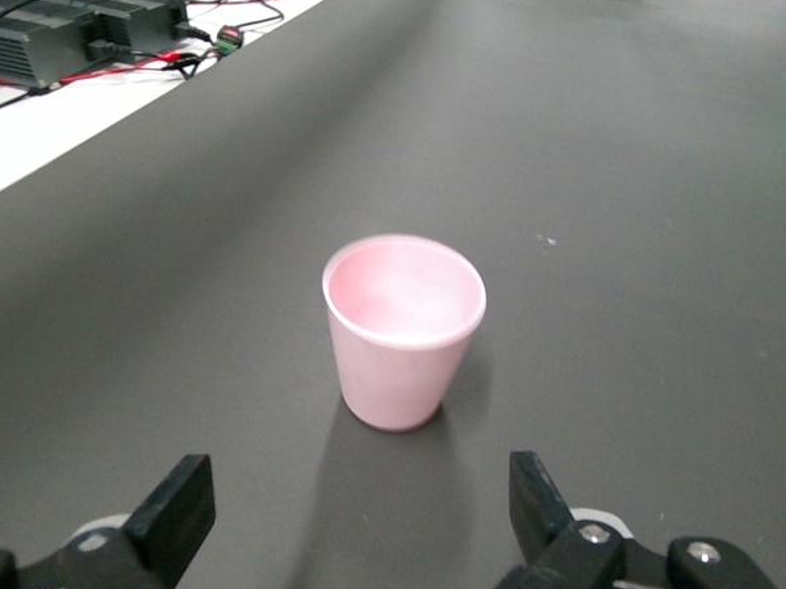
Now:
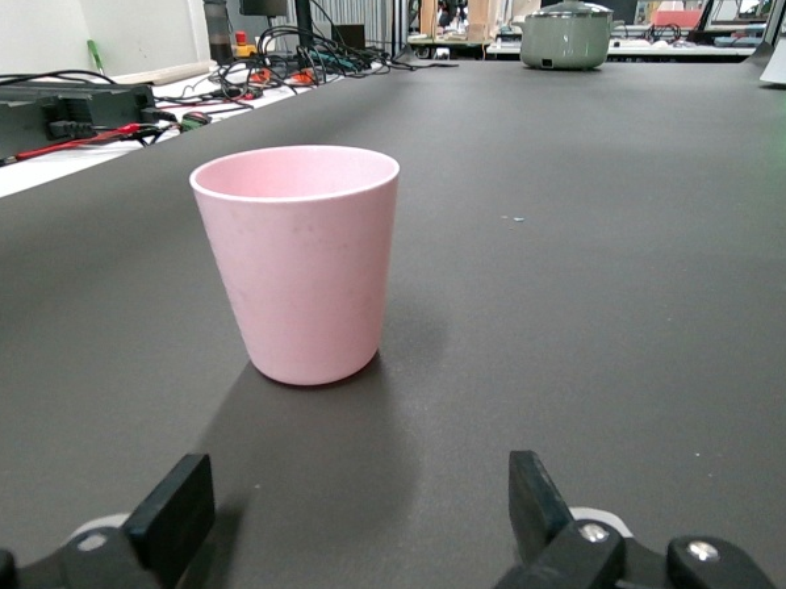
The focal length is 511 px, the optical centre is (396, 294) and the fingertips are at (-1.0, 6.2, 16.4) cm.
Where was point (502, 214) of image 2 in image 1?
[537, 233]
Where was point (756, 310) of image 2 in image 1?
[731, 378]
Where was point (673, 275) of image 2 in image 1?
[675, 330]
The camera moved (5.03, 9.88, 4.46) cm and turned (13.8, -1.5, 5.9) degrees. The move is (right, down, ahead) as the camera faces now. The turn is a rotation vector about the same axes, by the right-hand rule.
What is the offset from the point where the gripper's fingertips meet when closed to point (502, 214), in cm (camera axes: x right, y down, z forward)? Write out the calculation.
In image 1: (537, 233)
Lens distortion: small
With the camera's turn undone = (537, 233) rotated by (-13.8, 1.5, -5.9) degrees = (550, 341)
Parallax in y = 341 - 214 = 127 px
Pixels from centre = 341 - 294 = 47 px
Depth = (focal length × move down - pixels from centre × move ahead) / parallax = (511 × 9.88 - 47 × 4.46) / 127 = (5048.68 - 209.62) / 127 = 4839.06 / 127 = 38.1 cm
Right of the camera = (x - centre x) × depth / focal length = (502 - 396) × 38.1 / 511 = 7.9 cm
Down from the camera = (y - centre y) × depth / focal length = (214 - 294) × 38.1 / 511 = -6.0 cm
From the fingertips = (right, down, depth) - fingertips = (7.9, -6.0, 38.1) - (-1.0, 6.2, 16.4) = (8.9, -12.2, 21.7) cm
Is that point where the fingertips would close? no
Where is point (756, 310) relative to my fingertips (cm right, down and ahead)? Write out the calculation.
In image 1: (731, 378)
Lens distortion: small
With the camera's turn undone = (731, 378) rotated by (-13.8, 1.5, -5.9) degrees = (787, 475)
Parallax in y = 475 - 310 = 165 px
Pixels from centre = 475 - 294 = 181 px
Depth = (focal length × move down - pixels from centre × move ahead) / parallax = (511 × 9.88 - 181 × 4.46) / 165 = (5048.68 - 807.26) / 165 = 4241.42 / 165 = 25.7 cm
Right of the camera ≈ 18.4 cm
Down from the camera ≈ 0.8 cm
From the fingertips = (right, down, depth) - fingertips = (18.4, 0.8, 25.7) - (-1.0, 6.2, 16.4) = (19.4, -5.4, 9.3) cm
Is that point where the fingertips would close? no
